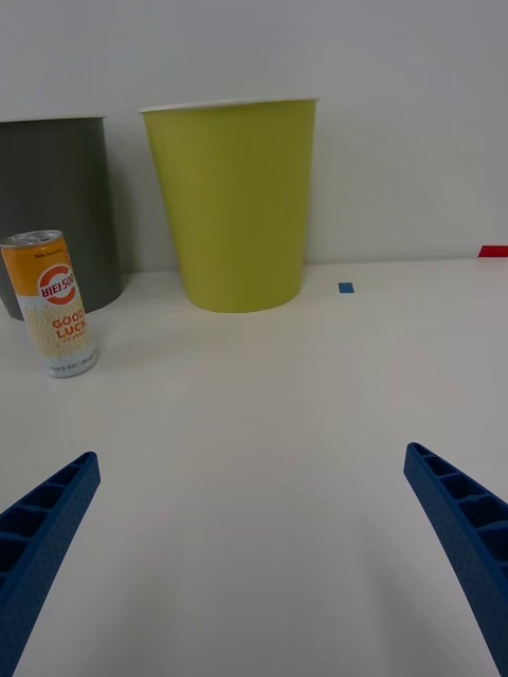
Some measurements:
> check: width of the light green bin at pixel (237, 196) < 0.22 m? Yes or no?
Yes.
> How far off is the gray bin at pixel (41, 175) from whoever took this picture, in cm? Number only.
45.3
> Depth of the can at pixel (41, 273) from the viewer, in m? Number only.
0.354
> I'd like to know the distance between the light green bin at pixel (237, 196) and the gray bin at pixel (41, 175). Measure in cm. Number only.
21.8
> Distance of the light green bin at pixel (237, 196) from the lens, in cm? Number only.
44.7
